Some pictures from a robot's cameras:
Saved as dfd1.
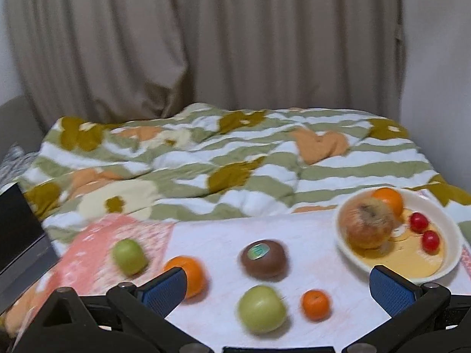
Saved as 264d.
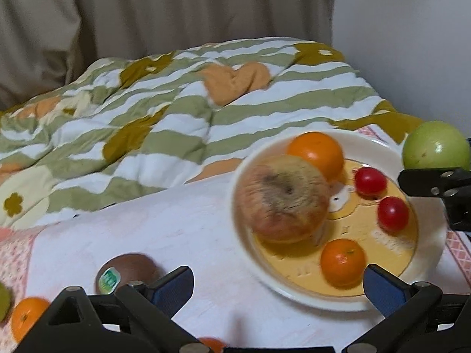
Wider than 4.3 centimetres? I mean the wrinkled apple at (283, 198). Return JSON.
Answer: {"estimate": true}
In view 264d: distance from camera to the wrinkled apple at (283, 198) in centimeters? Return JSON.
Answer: {"estimate_cm": 20.5}
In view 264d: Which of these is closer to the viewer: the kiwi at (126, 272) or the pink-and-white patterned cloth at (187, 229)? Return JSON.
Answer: {"estimate": "kiwi"}
